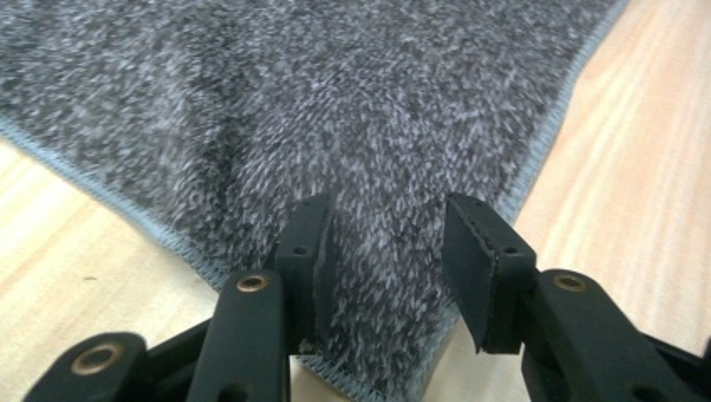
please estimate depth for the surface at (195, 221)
92 millimeters.

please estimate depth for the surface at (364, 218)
97 millimeters.

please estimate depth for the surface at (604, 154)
132 millimeters.

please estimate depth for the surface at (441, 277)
93 millimeters.

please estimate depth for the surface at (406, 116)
113 millimeters.

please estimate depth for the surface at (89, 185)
97 millimeters.

